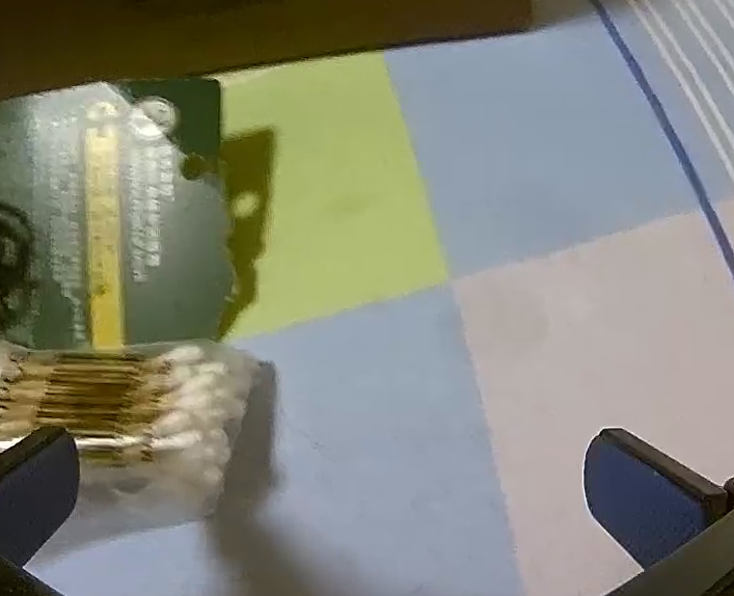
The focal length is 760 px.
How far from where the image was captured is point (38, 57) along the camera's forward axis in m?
0.24

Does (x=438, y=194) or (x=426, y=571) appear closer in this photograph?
(x=426, y=571)

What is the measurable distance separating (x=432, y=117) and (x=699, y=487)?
0.514ft

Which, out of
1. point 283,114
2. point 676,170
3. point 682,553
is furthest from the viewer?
point 283,114

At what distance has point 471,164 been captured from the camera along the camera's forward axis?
219 millimetres

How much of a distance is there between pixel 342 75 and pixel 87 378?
12.8cm

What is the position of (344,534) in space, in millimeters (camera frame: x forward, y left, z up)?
(180, 5, -56)

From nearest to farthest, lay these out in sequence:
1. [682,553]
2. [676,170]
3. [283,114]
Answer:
[682,553] < [676,170] < [283,114]

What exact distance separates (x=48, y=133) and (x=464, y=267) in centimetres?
12.8

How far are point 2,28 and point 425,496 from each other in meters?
0.20

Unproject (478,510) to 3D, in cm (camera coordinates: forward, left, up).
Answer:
(17.7, -2.6, -5.0)

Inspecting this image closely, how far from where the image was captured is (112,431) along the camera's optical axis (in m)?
0.17

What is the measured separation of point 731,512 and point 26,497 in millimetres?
94

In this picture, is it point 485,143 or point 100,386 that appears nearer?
point 100,386

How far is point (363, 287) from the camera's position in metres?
0.21

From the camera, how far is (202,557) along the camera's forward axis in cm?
18.4

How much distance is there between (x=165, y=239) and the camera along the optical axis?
209 millimetres

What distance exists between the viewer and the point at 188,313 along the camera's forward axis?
208 millimetres

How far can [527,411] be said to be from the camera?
0.606 feet

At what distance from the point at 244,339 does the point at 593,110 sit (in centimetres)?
12.1

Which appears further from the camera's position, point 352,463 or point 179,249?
point 179,249

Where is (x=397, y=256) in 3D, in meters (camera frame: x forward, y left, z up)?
(0.211, -0.008, 0.011)

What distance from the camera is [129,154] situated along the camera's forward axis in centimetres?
21.2
